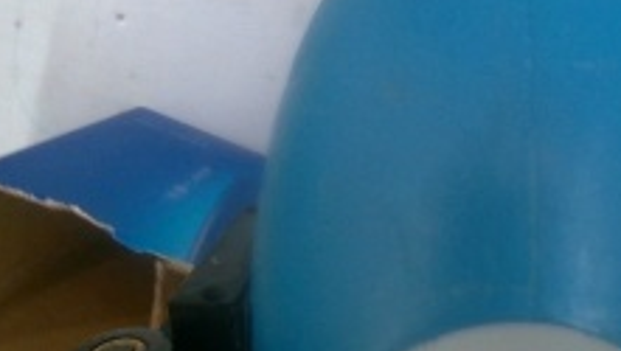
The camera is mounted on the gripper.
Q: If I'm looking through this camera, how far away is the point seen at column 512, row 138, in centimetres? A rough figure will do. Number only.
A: 6
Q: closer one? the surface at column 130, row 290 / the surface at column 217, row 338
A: surface at column 217, row 338
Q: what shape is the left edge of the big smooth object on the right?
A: it's curved, bulging out to the left.
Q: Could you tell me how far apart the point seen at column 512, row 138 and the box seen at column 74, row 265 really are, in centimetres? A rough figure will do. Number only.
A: 39
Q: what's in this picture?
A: a big, smooth blue object fills the right side, with an open cardboard box with a blue flap and some dark parts to its left, all against a pale background.
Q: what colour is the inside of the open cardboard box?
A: it's brown.
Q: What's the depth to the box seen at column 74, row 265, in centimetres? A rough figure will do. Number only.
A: 41
